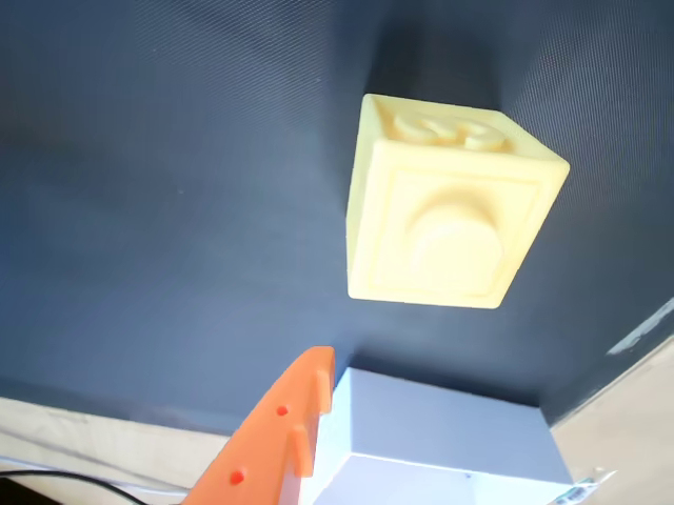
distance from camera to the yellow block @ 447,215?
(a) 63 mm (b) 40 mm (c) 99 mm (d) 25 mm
(c)

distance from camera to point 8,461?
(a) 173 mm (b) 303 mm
(b)

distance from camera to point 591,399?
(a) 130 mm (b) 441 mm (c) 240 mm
(c)

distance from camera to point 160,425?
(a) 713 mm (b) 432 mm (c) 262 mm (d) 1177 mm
(c)

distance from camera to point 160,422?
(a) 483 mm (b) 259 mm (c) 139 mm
(b)

